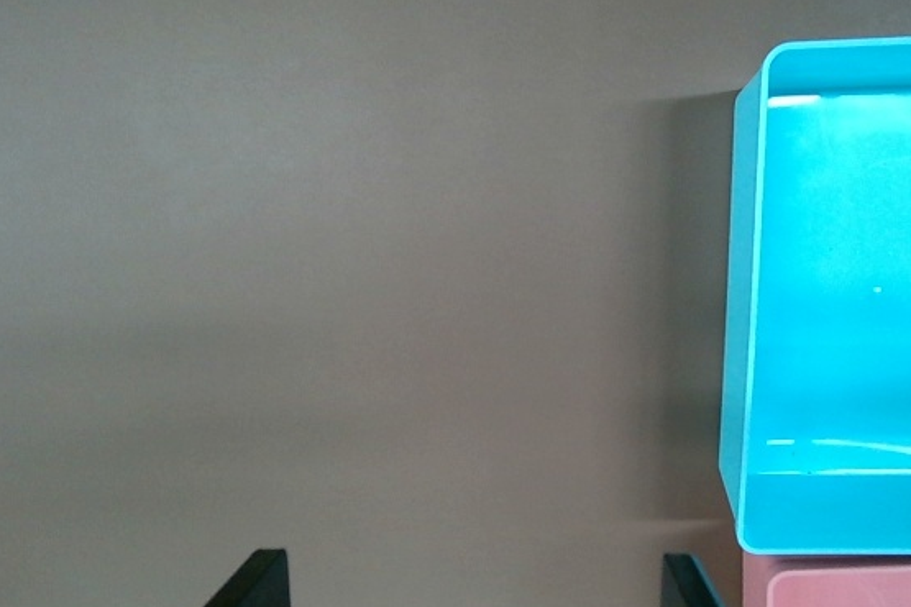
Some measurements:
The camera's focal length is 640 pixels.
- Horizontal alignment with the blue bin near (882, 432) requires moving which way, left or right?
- Right
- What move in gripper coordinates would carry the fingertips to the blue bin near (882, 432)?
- Right: 298 mm / down: 54 mm / forward: 329 mm
